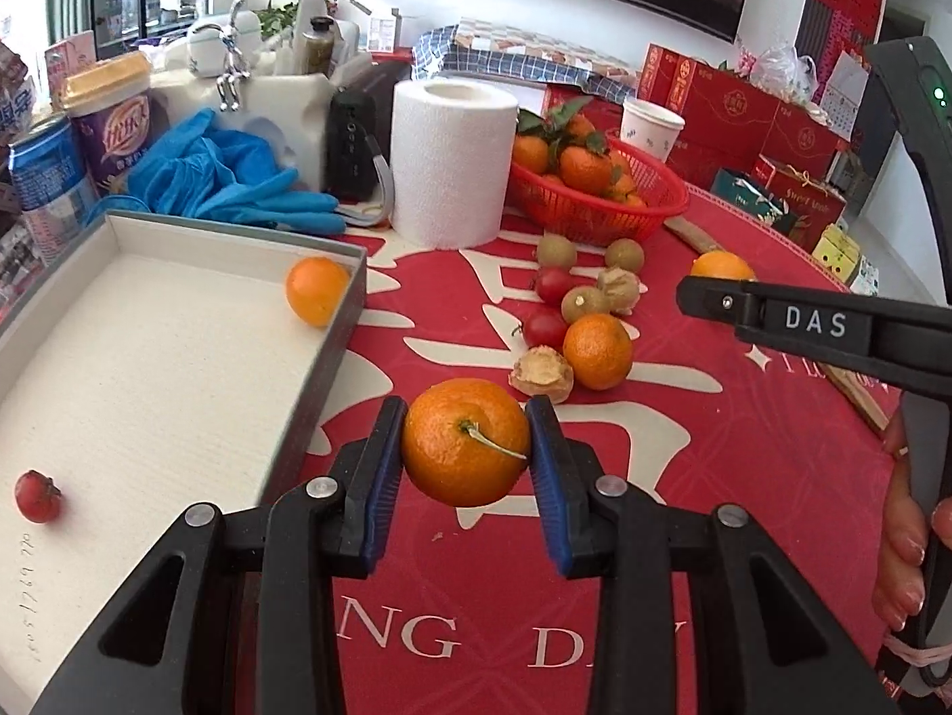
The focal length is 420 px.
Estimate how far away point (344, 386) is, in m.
0.186
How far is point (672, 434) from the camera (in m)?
0.186
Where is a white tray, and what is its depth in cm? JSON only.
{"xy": [156, 377], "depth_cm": 16.3}
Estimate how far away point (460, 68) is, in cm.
135.5
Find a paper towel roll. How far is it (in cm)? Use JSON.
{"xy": [453, 129], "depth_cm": 21.9}
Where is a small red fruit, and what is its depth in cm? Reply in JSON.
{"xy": [555, 282], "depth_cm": 23.6}
